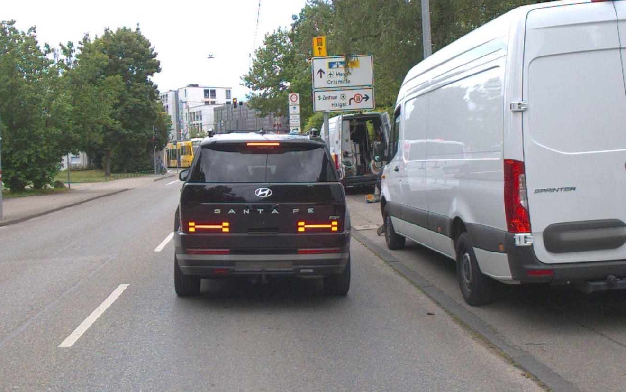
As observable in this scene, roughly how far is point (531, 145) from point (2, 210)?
2188 centimetres

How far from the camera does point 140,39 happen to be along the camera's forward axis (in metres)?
61.8

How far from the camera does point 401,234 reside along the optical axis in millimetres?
11743

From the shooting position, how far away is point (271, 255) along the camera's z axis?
7.53 meters

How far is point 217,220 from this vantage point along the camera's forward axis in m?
7.48

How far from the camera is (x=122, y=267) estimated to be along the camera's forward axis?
1020cm

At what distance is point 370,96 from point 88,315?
61.6ft

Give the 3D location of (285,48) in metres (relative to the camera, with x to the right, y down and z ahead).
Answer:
(-2.37, -12.33, 66.57)

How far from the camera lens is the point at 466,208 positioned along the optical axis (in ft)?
24.9

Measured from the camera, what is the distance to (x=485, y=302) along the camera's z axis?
759 cm

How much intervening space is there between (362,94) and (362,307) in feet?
58.7

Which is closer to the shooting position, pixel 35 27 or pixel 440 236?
pixel 440 236

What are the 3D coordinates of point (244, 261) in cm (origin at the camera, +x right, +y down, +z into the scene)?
(-67, 61, 750)

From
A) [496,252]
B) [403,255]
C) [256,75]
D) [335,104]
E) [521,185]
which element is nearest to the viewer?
[521,185]

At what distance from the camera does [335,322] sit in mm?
7177

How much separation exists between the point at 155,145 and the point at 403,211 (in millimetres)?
60898

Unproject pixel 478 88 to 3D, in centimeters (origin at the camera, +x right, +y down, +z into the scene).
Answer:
(156, -97, 729)

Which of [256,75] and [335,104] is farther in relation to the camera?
[256,75]

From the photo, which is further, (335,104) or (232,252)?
(335,104)

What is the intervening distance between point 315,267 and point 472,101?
2164 millimetres

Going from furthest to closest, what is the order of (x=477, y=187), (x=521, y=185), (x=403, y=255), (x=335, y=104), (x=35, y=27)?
(x=35, y=27), (x=335, y=104), (x=403, y=255), (x=477, y=187), (x=521, y=185)

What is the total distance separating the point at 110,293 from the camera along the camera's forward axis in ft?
27.1

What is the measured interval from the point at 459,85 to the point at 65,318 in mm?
4465
